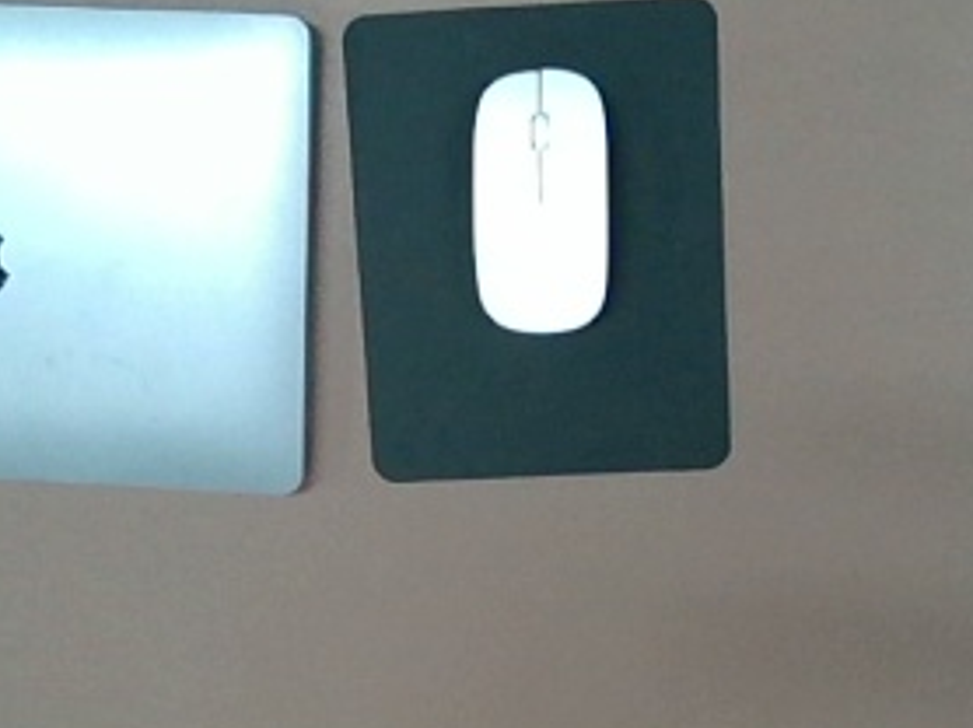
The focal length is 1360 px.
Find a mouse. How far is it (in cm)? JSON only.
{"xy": [537, 127], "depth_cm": 58.5}
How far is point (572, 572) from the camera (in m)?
0.631
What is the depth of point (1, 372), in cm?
61.6
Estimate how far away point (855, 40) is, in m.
0.588
